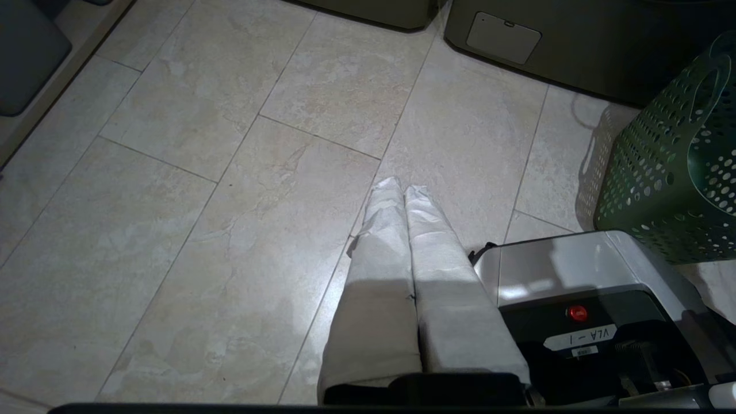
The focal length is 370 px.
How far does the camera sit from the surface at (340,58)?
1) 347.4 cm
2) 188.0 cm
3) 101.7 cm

3

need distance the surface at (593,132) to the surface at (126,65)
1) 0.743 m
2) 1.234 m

2

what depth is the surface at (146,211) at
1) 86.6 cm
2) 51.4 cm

1

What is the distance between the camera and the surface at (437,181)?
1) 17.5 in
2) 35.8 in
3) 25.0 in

2

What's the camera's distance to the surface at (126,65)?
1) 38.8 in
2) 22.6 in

1

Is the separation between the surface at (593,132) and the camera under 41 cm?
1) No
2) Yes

1

